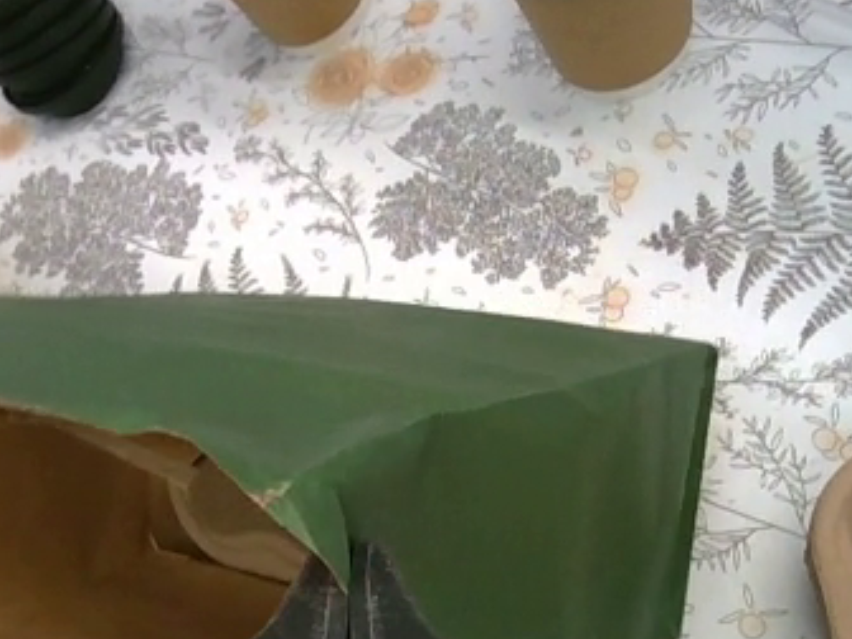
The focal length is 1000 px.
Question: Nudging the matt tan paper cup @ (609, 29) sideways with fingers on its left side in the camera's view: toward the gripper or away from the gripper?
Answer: away from the gripper

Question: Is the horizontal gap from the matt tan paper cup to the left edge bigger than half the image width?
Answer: yes

